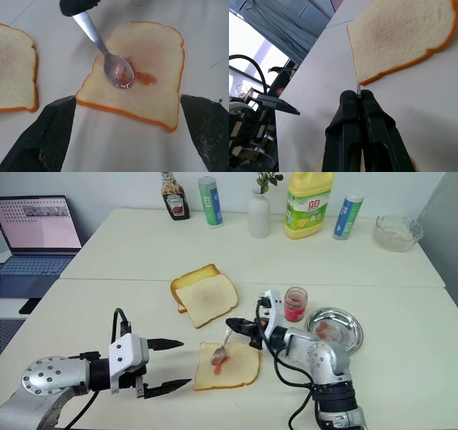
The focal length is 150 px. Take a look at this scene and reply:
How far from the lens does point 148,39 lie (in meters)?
0.201

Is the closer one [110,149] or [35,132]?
[35,132]

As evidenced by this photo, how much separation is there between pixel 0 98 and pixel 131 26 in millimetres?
189

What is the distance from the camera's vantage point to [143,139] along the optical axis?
0.482 feet

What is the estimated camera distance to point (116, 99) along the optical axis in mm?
167

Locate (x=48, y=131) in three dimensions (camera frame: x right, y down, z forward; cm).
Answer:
(-2.7, 1.9, 6.3)

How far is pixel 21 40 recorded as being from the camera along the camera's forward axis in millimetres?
221

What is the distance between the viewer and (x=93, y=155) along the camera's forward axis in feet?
0.483

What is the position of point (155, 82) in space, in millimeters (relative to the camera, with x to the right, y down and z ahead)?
(45, -4, 168)

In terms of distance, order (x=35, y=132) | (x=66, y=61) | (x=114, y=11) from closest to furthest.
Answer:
1. (x=35, y=132)
2. (x=66, y=61)
3. (x=114, y=11)

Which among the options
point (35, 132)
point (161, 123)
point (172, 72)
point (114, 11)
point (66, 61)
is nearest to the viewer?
point (35, 132)

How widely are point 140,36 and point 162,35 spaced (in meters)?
0.029

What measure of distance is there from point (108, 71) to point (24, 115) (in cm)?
11.4

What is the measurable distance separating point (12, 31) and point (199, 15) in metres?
0.274

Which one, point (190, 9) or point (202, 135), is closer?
point (202, 135)

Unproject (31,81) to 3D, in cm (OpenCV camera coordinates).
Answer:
(-10.6, -0.6, 19.3)

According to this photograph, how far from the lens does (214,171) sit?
6.9 centimetres

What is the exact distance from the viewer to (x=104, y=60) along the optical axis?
183 millimetres

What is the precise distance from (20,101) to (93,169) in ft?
0.364

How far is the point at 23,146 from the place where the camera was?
2.20 inches

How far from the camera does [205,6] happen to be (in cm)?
22.7

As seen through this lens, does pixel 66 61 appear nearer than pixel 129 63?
No

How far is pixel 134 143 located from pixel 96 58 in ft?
0.370
